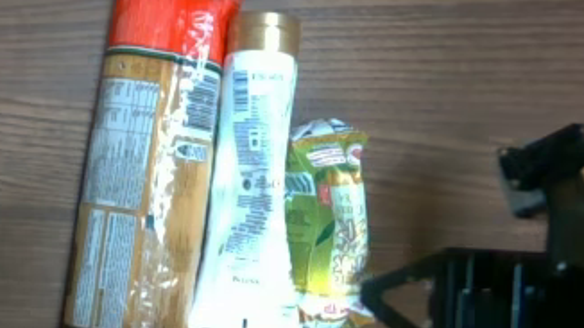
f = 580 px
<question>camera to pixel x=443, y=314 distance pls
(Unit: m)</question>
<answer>0.303</answer>
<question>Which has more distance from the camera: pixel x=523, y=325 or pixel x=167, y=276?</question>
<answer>pixel x=167, y=276</answer>
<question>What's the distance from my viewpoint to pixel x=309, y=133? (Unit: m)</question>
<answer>0.389</answer>
